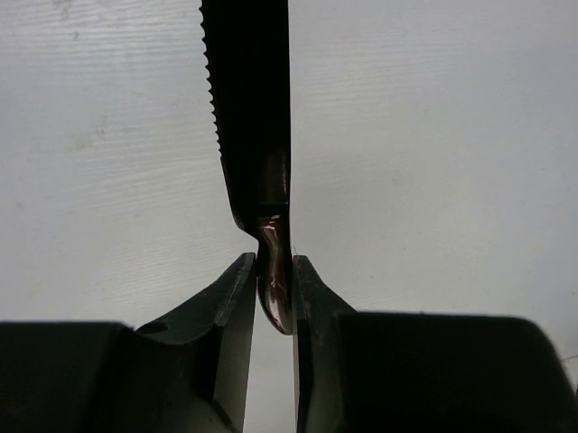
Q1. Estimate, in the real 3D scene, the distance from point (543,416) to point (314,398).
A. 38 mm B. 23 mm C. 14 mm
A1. A.

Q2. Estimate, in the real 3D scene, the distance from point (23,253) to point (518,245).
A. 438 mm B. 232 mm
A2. A.

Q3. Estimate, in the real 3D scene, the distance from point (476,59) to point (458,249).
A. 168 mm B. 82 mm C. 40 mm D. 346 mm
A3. A.

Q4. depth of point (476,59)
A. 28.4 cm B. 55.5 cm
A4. A.

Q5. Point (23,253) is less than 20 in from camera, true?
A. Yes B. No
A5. A.

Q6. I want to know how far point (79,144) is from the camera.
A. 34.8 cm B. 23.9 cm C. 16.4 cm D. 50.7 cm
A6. B.

